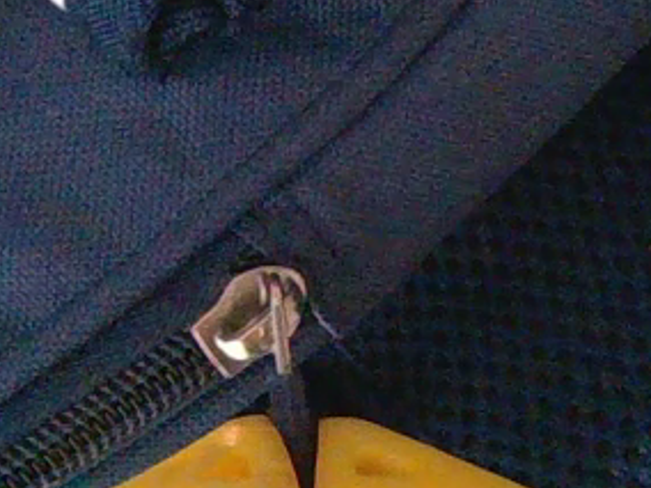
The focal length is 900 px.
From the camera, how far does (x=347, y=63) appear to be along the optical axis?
0.094 m

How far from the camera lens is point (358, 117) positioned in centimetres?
9.7

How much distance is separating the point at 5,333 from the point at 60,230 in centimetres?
1.3

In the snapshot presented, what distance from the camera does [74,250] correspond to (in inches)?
4.02

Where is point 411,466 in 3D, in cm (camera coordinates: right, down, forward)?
(0.7, 1.9, 8.2)

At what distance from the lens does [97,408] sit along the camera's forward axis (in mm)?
106

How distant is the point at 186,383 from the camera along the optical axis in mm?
103

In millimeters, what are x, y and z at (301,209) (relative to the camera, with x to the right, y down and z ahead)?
(-3, -4, 98)

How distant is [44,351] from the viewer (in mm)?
103

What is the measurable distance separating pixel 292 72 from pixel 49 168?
0.032m

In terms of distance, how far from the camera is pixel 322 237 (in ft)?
0.325

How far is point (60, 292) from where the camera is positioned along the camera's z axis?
0.102 meters

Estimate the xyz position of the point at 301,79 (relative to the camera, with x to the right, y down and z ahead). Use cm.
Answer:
(-0.3, -1.8, 9.4)

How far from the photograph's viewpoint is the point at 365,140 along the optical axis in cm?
9.7
